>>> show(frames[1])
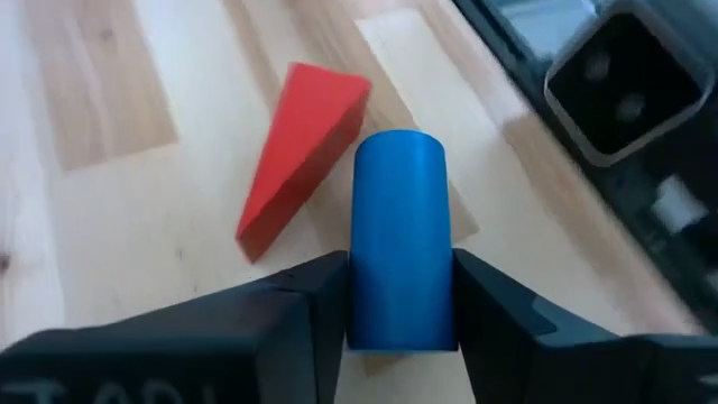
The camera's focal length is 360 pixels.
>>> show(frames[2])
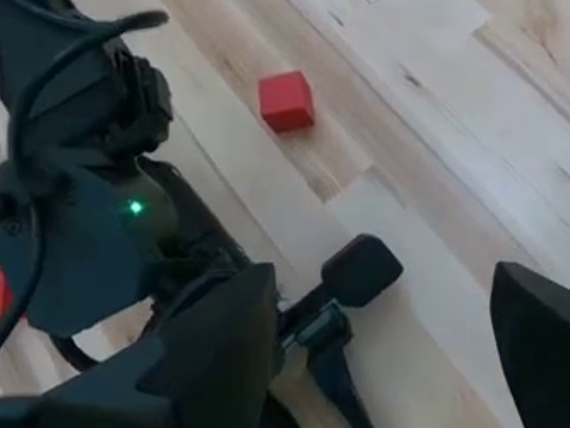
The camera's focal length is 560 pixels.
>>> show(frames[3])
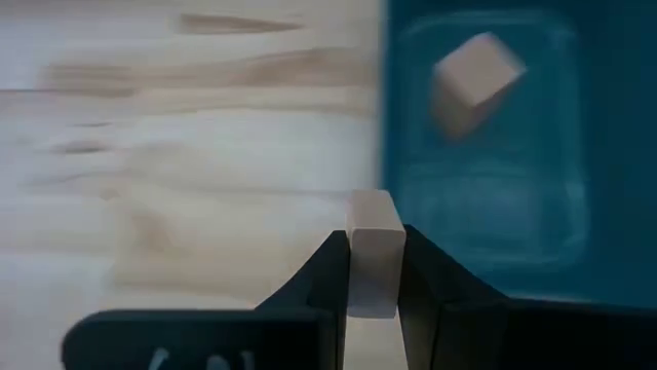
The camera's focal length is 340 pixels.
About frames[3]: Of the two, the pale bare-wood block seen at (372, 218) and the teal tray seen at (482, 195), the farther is the teal tray.
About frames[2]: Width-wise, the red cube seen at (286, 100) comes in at 3.6 centimetres.
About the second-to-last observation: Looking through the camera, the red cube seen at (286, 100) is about 37.5 centimetres away.
